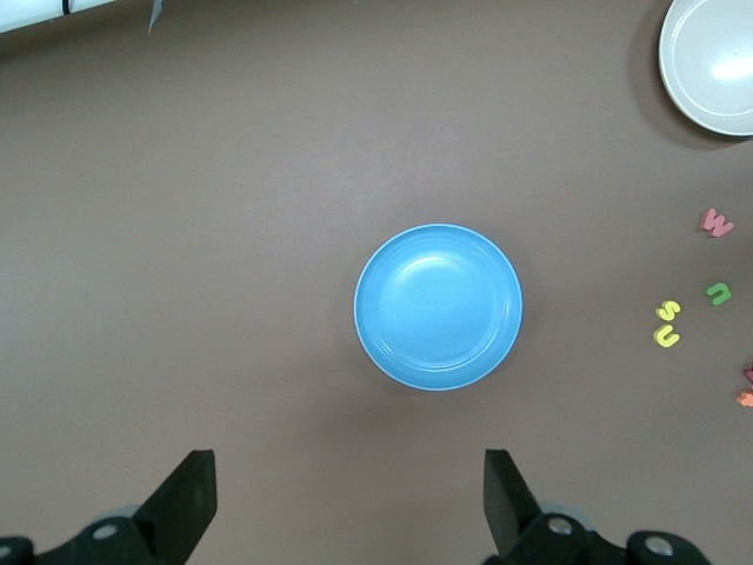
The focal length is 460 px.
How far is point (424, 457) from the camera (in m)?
0.576
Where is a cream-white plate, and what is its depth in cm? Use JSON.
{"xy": [707, 34], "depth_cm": 51.9}
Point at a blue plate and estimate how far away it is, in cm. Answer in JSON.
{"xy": [438, 305], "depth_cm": 55.1}
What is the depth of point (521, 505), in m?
0.115
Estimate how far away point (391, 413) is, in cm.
57.1
